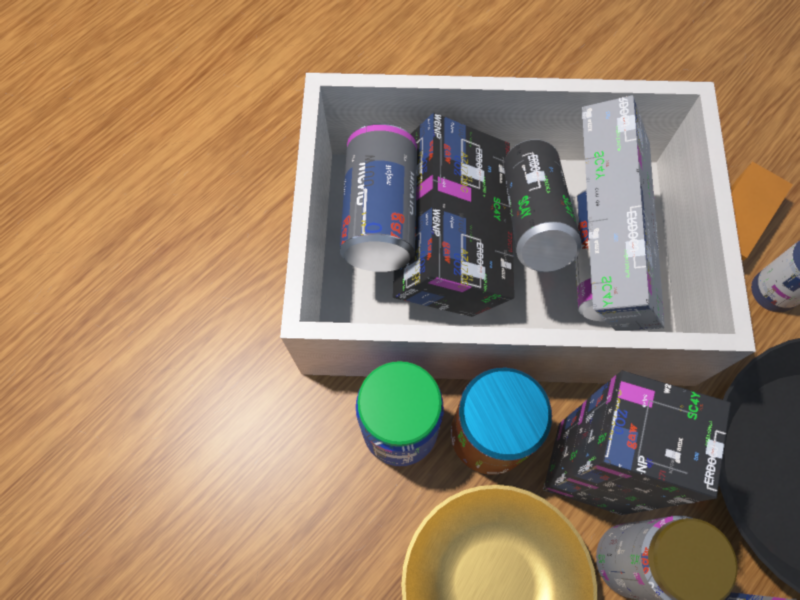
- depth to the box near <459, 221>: 0.619 m
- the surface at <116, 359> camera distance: 0.669 m
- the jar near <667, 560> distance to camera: 0.465 m
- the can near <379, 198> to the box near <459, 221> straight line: 0.081 m
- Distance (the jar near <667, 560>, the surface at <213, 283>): 0.480 m
